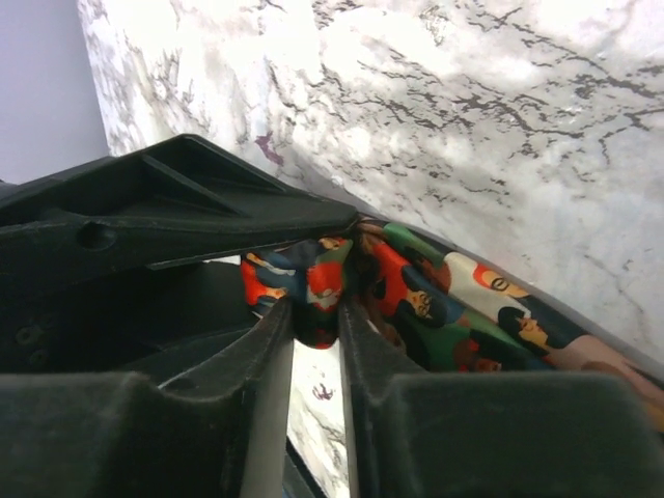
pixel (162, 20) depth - 27.5 centimeters.
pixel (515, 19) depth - 8.9 centimeters.
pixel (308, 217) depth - 13.6 centimeters.
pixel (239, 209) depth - 13.9 centimeters.
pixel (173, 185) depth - 14.5 centimeters.
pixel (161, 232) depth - 12.2 centimeters.
